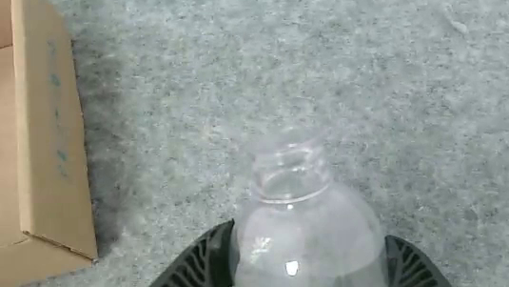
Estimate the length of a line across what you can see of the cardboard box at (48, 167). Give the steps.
Real size ~ 14.3 cm
Opposite edges: (48, 2), (48, 276)
Size in the image = 276 - 2 = 274 px
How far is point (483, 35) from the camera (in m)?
0.244
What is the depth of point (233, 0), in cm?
26.4
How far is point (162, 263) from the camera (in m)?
0.209
